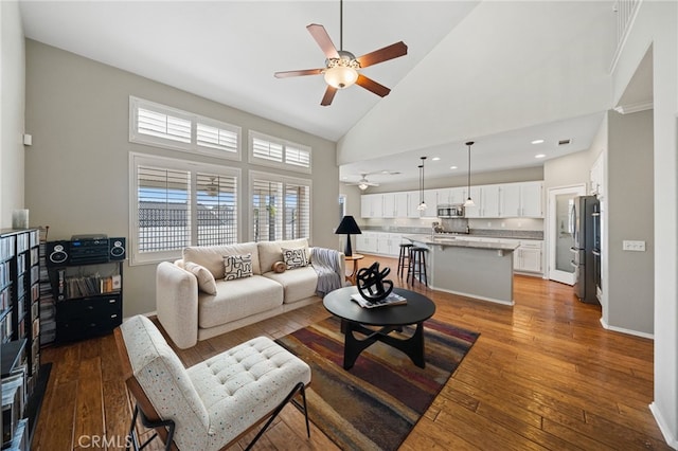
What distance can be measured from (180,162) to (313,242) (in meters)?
2.91

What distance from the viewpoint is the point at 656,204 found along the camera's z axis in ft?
5.74

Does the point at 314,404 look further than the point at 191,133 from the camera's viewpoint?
No

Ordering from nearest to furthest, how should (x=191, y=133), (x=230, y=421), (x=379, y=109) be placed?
(x=230, y=421) → (x=191, y=133) → (x=379, y=109)

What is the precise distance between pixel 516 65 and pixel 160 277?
5387 mm

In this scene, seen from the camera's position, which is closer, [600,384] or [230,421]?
[230,421]

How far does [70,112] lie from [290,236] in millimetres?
3463

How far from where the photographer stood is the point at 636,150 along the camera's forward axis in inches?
115

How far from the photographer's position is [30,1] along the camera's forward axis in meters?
2.37

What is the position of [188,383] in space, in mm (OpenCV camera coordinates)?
(-659, 691, 1109)

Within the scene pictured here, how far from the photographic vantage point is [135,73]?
10.8 feet

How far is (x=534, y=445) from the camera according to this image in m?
1.53

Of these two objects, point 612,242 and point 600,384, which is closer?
point 600,384

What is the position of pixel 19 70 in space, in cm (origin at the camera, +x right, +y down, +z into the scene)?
(-304, -148, 242)

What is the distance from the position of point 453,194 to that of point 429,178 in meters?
0.98

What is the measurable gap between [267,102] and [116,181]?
8.11 ft

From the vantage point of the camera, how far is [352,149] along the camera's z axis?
18.7 feet

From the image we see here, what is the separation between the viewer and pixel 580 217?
415 centimetres

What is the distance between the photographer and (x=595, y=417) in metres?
1.74

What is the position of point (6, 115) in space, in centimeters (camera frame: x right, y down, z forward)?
(-268, -89, 205)

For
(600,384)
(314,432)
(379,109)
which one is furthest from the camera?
(379,109)

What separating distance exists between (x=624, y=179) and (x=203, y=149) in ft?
18.2

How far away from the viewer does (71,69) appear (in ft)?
9.52
